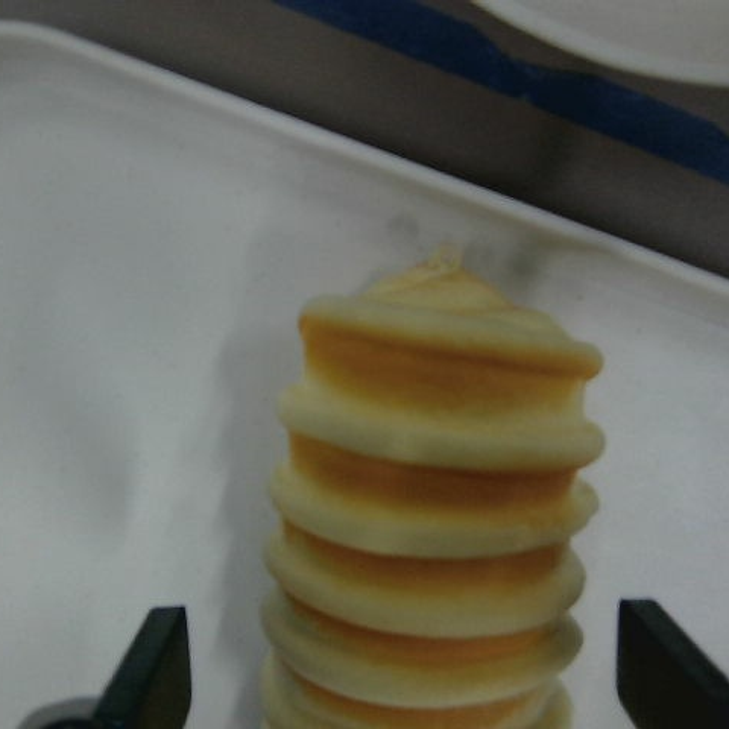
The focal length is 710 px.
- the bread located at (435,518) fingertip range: 2.1 inches
